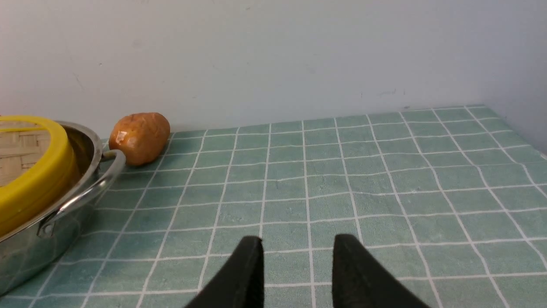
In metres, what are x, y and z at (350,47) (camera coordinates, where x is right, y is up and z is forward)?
(0.104, 0.144, 0.541)

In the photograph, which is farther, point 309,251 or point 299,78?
point 299,78

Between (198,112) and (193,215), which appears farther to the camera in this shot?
(198,112)

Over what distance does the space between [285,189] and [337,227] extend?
0.293ft

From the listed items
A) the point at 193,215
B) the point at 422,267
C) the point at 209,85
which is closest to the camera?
the point at 422,267

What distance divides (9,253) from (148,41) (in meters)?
0.325

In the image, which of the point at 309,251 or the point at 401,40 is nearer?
the point at 309,251

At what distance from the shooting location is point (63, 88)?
59.1 cm

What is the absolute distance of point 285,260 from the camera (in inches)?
13.88

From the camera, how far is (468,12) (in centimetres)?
50.8

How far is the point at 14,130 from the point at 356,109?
1.446 ft

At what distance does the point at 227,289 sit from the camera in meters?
0.085

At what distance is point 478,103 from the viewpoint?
57.9 cm

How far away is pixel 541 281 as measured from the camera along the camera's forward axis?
0.300 metres

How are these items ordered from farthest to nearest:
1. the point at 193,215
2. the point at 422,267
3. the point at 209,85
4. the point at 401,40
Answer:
the point at 209,85 > the point at 401,40 > the point at 193,215 > the point at 422,267

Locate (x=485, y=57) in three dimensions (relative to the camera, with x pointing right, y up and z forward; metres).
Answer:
(0.290, 0.132, 0.541)

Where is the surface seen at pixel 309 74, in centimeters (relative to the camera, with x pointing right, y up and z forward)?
(5.1, 11.3, 56.3)

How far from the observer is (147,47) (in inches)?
21.70

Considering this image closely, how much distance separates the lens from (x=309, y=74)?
56.4cm

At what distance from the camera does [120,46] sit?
0.553m

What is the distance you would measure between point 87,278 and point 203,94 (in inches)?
12.07

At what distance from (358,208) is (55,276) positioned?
0.297m
